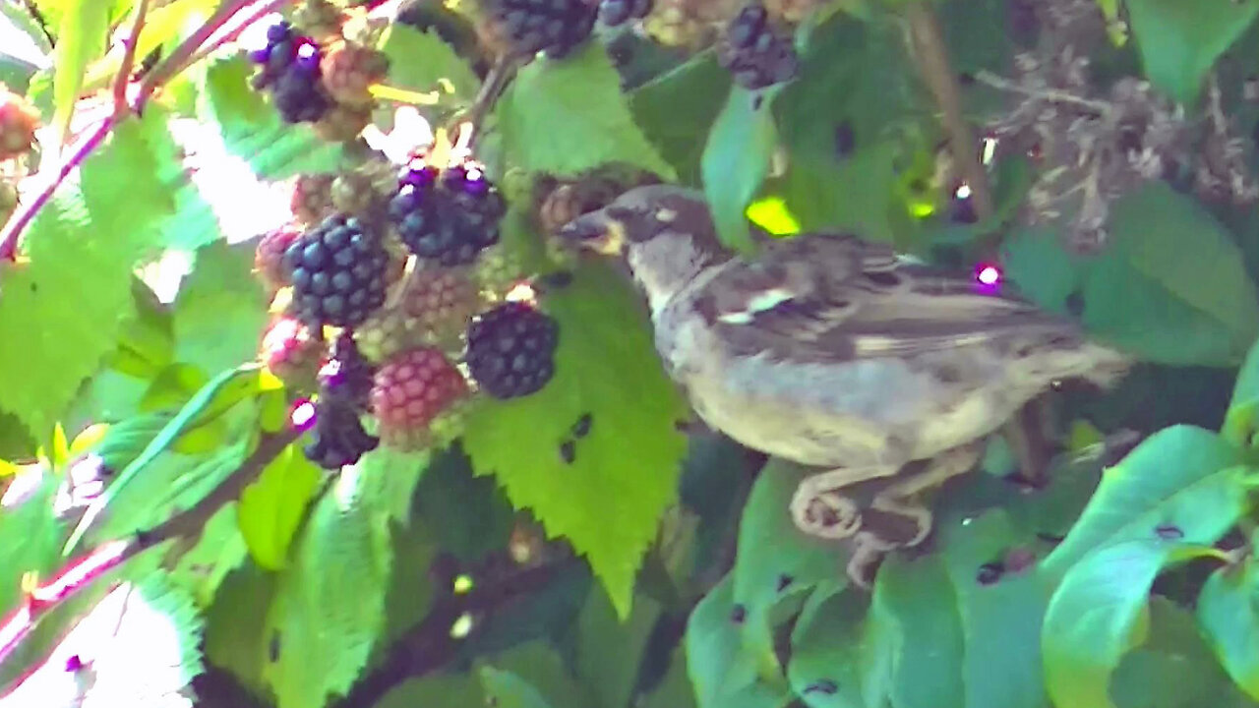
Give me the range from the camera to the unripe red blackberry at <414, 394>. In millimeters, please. About 501 millimeters.
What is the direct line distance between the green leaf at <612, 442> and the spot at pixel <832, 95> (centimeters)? About 8.9 centimeters.
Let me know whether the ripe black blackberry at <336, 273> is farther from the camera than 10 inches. Yes
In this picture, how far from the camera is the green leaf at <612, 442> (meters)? I'd estimate 0.540 meters.
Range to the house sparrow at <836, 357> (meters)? 0.539 meters or so.
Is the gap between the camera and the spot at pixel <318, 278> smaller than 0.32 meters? No
